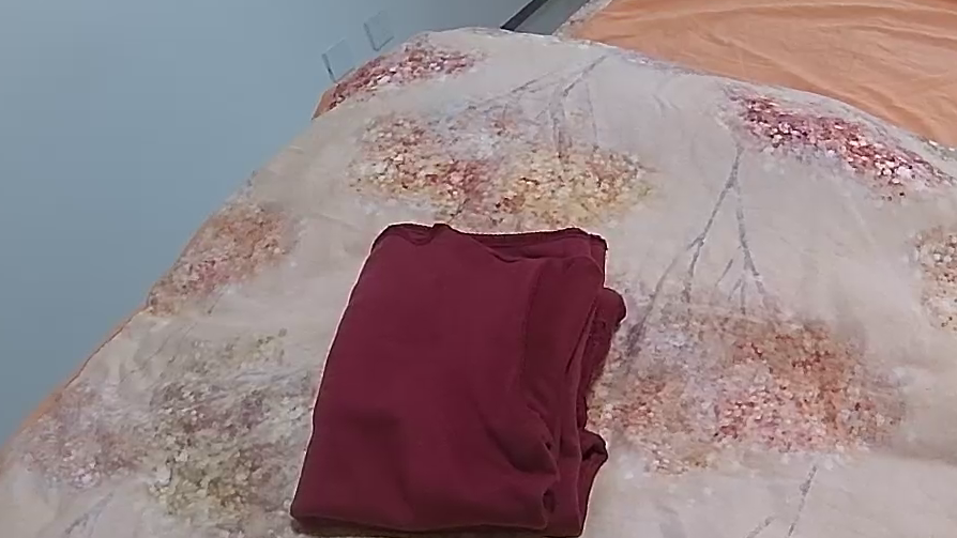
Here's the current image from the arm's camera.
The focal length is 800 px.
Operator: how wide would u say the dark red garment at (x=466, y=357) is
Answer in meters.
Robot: 0.195
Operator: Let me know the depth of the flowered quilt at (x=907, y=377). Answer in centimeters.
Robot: 49.5
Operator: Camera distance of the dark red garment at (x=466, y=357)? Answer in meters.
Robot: 0.589
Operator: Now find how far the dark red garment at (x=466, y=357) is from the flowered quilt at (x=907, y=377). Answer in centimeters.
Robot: 32.9
